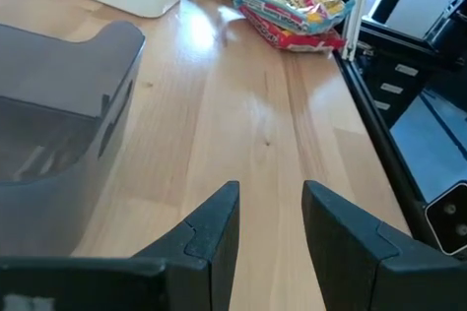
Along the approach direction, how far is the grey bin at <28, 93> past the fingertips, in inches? about 5.1 in
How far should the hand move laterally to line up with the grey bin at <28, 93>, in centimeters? 16.5 cm to the left
